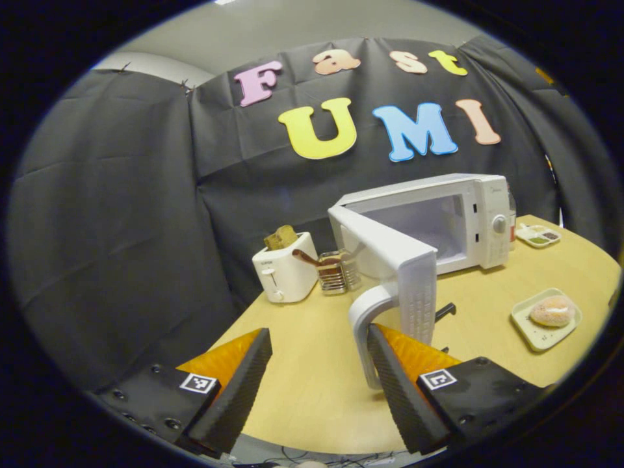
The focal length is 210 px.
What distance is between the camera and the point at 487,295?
0.32 m

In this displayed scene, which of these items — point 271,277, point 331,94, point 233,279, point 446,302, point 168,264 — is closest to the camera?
point 446,302

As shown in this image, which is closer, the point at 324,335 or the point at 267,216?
the point at 324,335

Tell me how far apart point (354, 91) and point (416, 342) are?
111.1 cm

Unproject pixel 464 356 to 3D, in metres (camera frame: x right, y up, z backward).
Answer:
(0.247, -0.225, -0.209)

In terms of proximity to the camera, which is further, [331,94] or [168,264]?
[331,94]

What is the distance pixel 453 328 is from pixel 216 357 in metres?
0.40

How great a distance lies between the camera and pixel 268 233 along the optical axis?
945 millimetres

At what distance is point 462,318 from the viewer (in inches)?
11.78

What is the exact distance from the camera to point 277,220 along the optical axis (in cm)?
92.7

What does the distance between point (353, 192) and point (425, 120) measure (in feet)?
1.82

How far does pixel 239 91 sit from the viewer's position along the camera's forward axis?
866 millimetres

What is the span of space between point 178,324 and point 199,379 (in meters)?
0.85

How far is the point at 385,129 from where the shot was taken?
787 millimetres

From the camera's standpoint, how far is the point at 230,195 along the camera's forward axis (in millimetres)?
924

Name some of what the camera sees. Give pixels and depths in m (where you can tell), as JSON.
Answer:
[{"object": "pale tray", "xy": [526, 329]}, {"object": "wooden table", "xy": [315, 396]}, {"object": "small wire rack", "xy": [331, 273]}, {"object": "white microwave", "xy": [485, 221], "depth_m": 0.366}, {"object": "divided dish", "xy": [537, 236]}, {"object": "white toaster", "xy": [283, 270], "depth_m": 0.556}]

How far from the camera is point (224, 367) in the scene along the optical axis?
0.08 m

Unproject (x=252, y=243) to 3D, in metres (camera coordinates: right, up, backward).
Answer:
(-0.286, -0.051, -0.969)
